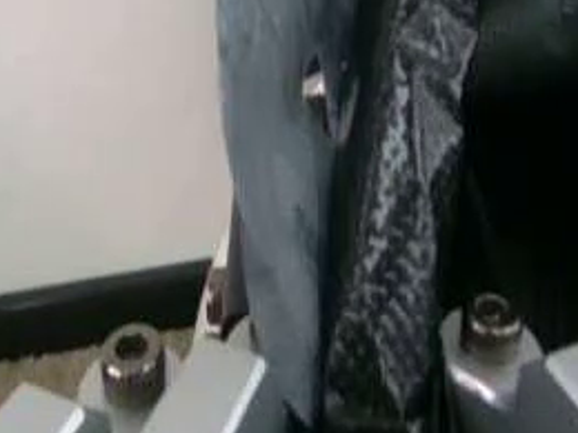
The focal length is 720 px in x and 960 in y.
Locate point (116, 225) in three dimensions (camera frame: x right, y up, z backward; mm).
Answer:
(-124, -5, -518)

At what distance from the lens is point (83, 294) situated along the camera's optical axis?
21.23 inches

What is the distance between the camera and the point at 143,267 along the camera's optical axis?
0.549m

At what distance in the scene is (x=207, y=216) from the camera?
54.3 centimetres

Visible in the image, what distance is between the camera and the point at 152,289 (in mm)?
559

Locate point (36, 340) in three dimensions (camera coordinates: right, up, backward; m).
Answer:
(-0.192, -0.070, -0.548)

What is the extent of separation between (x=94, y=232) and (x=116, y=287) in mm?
46

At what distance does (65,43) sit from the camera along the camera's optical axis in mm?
420

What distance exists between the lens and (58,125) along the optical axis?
0.453m

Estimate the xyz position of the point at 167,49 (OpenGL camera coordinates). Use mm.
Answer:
(-77, 79, -450)

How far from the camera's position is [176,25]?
1.450ft

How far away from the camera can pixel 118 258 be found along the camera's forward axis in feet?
1.763

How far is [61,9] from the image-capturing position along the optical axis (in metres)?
0.407
